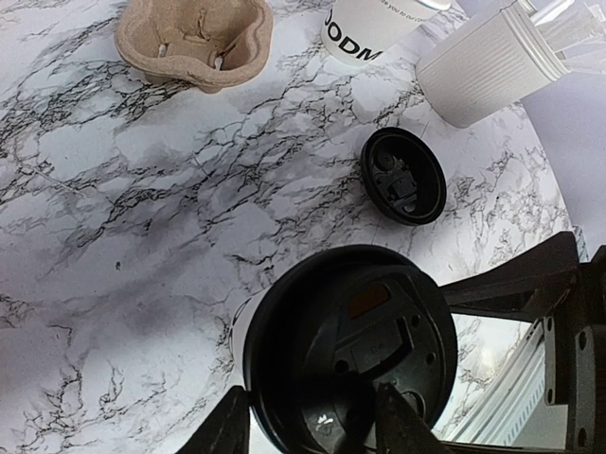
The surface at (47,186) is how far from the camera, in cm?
15.8 cm
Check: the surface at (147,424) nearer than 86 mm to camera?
no
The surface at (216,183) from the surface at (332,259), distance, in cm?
13.3 cm
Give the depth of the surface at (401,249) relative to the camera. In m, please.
0.266 m
